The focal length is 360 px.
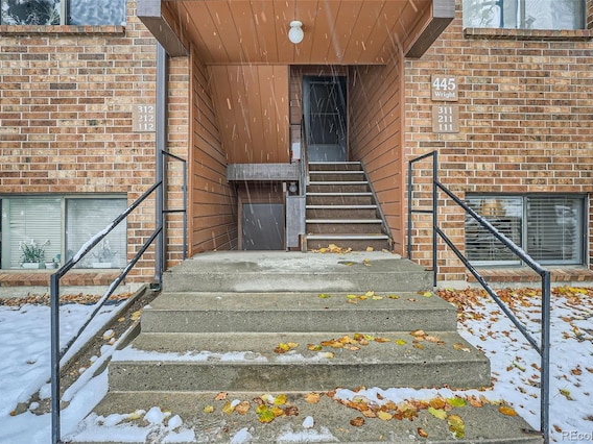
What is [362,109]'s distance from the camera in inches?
255

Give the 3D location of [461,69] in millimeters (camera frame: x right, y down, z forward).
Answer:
(1990, -1839, 4340)

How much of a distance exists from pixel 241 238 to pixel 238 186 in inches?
42.8

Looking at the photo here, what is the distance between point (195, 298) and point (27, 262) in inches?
109

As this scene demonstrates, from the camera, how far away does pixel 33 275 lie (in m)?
4.17

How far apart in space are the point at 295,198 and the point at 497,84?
281 centimetres

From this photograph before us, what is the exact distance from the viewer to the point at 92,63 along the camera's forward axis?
4.15 meters

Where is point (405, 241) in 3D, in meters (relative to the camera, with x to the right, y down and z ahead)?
(1.23, 0.22, 4.07)

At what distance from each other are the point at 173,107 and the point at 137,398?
3072mm

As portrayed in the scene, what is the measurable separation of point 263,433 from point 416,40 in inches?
151

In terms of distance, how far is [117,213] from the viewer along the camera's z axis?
4.32 meters

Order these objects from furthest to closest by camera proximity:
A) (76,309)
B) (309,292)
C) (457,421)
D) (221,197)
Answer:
(221,197)
(76,309)
(309,292)
(457,421)

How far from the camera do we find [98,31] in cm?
408

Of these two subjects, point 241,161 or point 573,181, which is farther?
point 241,161

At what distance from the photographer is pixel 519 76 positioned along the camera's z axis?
14.4 feet

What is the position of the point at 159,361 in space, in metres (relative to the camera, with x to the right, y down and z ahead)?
(-0.89, 0.91, 2.33)

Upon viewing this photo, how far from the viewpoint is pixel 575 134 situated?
445cm

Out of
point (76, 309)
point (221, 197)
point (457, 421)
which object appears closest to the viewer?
point (457, 421)

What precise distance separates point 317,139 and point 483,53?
18.4 feet

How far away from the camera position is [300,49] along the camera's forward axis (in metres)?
4.24

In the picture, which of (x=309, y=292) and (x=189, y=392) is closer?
(x=189, y=392)

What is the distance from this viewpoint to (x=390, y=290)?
3.19 metres

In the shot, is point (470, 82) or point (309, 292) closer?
point (309, 292)
